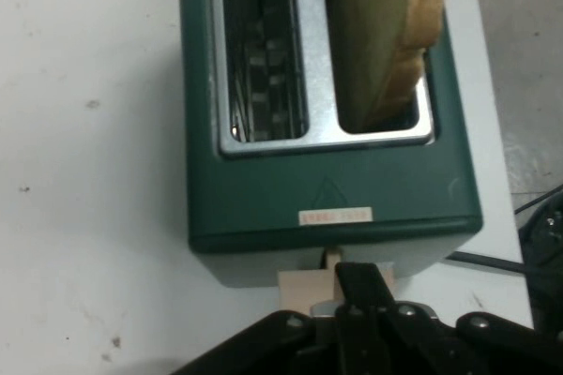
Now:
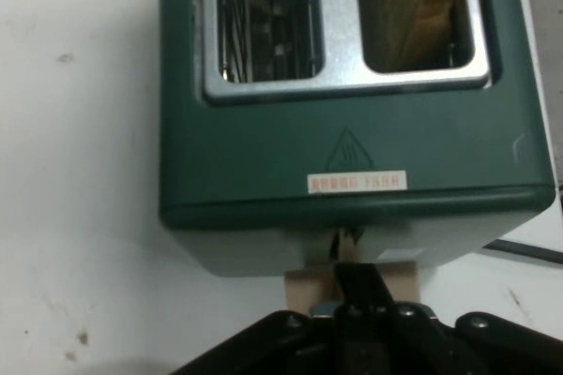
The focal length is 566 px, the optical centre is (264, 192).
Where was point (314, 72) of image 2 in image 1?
[303, 131]
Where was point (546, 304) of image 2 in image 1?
[504, 305]
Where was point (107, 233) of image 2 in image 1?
[133, 253]
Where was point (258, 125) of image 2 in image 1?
[261, 174]
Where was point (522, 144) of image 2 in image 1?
[456, 186]
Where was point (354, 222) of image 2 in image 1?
[334, 246]
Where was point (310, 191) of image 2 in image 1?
[301, 224]
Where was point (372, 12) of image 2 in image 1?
[348, 76]
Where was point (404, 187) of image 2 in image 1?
[370, 219]
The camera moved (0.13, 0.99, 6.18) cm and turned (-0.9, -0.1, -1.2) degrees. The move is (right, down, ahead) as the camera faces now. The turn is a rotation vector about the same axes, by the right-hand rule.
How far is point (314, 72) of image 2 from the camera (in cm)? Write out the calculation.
Match in image 1: (303, 131)
Lens distortion: small
With the camera's turn undone = (303, 131) rotated by (0.9, 0.1, 1.2) degrees = (305, 123)
Parallax in y = 123 - 72 = 51 px
Pixels from centre = 123 - 192 = -69 px
Depth = (focal length · move down - pixels from centre · move ahead) / parallax = (566 · 0.99 - (-69) · 6.18) / 51 = (560.34 - (-426.42)) / 51 = 986.76 / 51 = 19.3 cm
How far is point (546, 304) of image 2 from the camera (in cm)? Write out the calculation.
Match in image 1: (504, 305)
Lens distortion: small
With the camera's turn undone = (504, 305) rotated by (0.9, 0.1, 1.2) degrees = (502, 301)
Parallax in x = 502 - 546 = -44 px
Pixels from centre = 502 - 264 = 238 px
Depth = (focal length · move right - pixels from centre · move ahead) / parallax = (566 · 0.13 - 238 · 6.18) / (-44) = (73.58 - 1470.84) / (-44) = -1397.26 / (-44) = 31.8 cm
